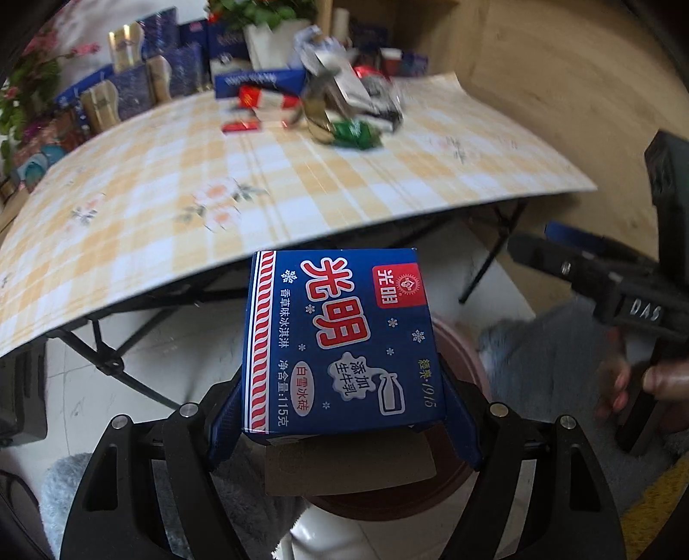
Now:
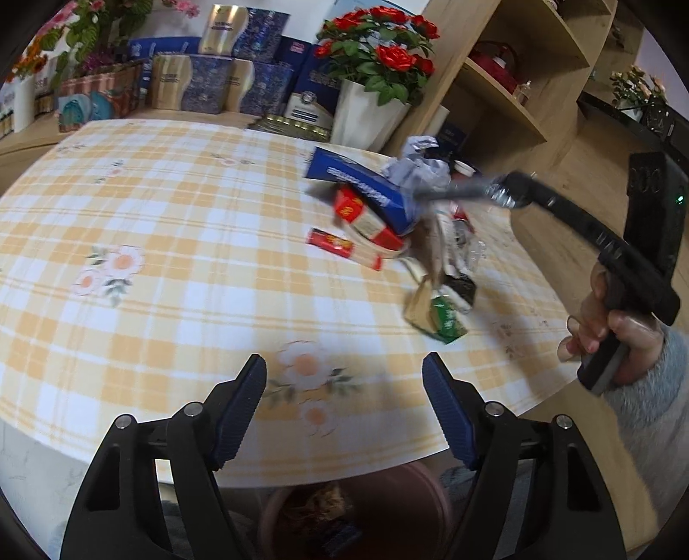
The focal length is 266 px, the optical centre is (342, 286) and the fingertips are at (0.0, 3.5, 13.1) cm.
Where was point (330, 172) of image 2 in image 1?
[227, 82]
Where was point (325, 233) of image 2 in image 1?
[236, 121]
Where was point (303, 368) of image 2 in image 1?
[213, 193]
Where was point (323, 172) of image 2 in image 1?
[225, 87]
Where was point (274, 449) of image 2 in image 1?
[183, 250]
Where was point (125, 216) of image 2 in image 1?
[90, 186]
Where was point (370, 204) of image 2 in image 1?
[268, 88]
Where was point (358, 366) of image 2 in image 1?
[264, 180]
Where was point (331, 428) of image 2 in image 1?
[233, 222]
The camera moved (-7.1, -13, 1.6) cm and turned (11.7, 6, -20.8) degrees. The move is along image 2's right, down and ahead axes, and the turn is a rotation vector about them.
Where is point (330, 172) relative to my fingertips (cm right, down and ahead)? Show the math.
In image 1: (227, 82)
Lens distortion: too large to triangulate
Depth ≈ 28.0 cm
Right of the camera ≈ -1.4 cm
Down from the camera ≈ -12.9 cm
From the fingertips = (right, down, depth) - fingertips = (-1.4, -12.9, 28.0) - (0.0, 3.5, 13.1) = (-1.4, -16.4, 14.9) cm
Between the fingers? no
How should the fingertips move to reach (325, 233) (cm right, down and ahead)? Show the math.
In image 1: (236, 121)
Lens distortion: too large to triangulate
Depth ≈ 27.7 cm
Right of the camera = (x - centre x) · depth / focal length = (325 - 342) · 27.7 / 266 = -1.8 cm
Down from the camera = (y - centre y) · depth / focal length = (233 - 286) · 27.7 / 266 = -5.5 cm
From the fingertips = (right, down, depth) - fingertips = (-1.8, -5.5, 27.7) - (0.0, 3.5, 13.1) = (-1.8, -9.0, 14.6) cm
Between the fingers? no
